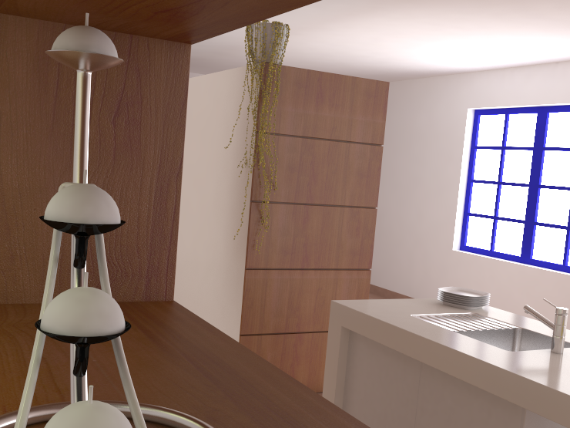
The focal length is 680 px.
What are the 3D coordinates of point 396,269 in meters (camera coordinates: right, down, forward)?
(1.27, 0.63, 7.82)

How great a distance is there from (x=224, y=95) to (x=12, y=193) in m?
3.85

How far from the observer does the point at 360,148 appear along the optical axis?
14.1ft

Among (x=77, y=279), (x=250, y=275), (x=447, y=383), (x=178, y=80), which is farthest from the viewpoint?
(x=250, y=275)

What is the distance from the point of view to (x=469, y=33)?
5108 mm

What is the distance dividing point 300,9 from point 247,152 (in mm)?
1290

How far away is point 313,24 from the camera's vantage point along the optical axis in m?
5.20

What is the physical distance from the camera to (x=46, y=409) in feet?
1.20

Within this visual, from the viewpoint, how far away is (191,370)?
48cm

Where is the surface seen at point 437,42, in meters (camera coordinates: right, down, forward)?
(1.21, -1.37, 5.51)

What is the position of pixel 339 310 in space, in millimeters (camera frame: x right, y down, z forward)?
(255, 453, 3212)

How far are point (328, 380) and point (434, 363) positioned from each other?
2.56 ft

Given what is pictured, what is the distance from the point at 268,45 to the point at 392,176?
431 cm

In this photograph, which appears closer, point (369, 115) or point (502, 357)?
point (502, 357)

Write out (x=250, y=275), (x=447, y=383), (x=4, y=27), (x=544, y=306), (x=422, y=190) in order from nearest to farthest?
(x=4, y=27) < (x=447, y=383) < (x=250, y=275) < (x=544, y=306) < (x=422, y=190)

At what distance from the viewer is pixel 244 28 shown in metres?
5.57

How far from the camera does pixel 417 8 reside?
14.6ft

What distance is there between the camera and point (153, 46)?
0.68 meters

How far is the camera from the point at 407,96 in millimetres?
7776

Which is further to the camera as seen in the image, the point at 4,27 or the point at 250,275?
the point at 250,275

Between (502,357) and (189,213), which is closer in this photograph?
(502,357)

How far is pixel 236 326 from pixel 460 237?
365 centimetres

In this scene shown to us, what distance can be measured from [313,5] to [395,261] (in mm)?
3932
